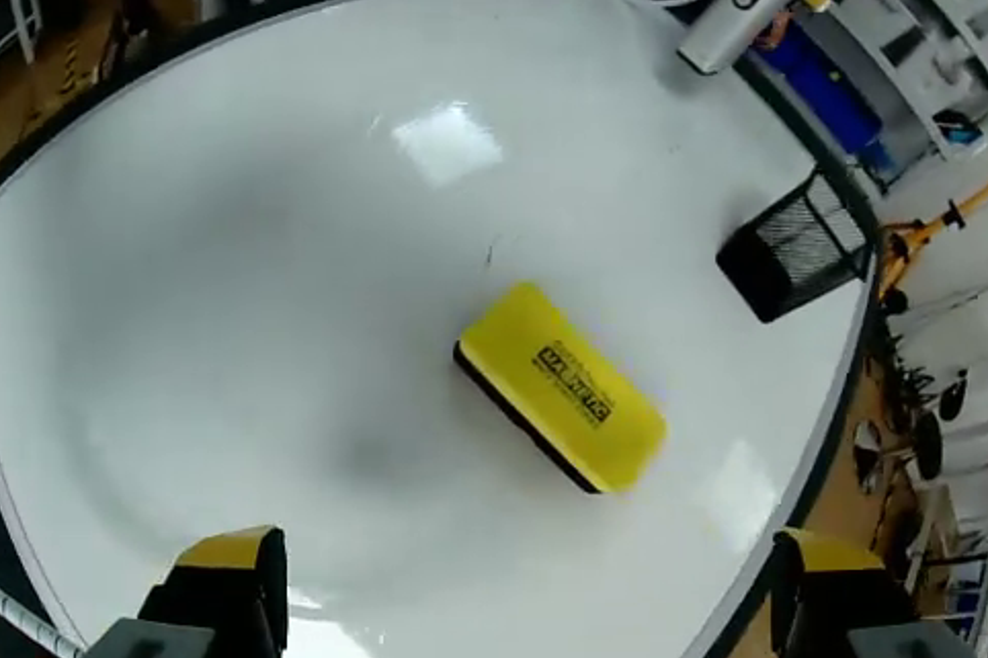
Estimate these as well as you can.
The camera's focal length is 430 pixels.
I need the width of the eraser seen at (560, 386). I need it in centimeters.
Around 5.3 centimeters.
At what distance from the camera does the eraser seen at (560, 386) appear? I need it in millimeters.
Around 202 millimeters.
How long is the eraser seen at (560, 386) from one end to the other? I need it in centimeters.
Around 11.0 centimeters.
